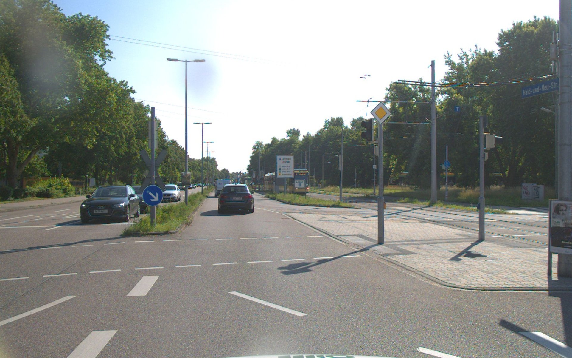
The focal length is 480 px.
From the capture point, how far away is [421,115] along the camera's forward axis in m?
56.0

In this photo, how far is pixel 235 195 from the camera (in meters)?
23.7

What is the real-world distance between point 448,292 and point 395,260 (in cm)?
294

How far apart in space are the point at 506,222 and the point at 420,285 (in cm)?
1477

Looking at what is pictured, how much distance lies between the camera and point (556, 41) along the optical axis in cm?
836

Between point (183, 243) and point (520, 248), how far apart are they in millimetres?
8239

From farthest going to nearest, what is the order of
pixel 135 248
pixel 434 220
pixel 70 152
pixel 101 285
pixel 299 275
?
pixel 70 152 > pixel 434 220 > pixel 135 248 > pixel 299 275 > pixel 101 285

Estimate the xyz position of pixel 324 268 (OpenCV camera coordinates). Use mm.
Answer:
(600, 1564, 8606)

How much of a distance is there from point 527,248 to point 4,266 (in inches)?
449

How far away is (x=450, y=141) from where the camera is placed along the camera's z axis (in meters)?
56.0

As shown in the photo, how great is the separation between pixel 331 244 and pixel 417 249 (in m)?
2.10

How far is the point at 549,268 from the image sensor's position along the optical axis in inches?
338

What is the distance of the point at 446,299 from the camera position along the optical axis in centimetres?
630

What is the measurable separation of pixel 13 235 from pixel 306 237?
29.1ft

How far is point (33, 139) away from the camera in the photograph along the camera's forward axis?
46.3 meters

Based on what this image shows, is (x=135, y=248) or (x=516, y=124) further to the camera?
(x=516, y=124)

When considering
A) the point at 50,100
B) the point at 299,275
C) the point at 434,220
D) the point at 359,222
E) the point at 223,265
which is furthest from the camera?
the point at 50,100

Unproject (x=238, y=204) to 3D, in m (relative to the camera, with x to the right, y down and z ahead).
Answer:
(-2.58, 1.31, 23.65)

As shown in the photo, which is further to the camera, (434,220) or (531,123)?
(531,123)

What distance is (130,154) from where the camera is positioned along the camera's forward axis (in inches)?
3141

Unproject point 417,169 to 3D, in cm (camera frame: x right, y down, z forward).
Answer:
(1560, -75, 5911)

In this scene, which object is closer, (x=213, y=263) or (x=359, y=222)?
(x=213, y=263)

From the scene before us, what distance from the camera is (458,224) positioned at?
63.9 ft
